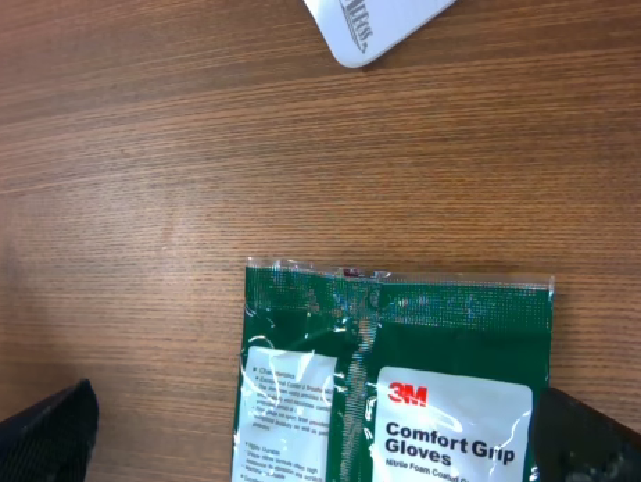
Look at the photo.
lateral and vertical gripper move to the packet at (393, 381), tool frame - Right 3.4 cm and down 6.2 cm.
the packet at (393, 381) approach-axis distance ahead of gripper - 7.9 cm.
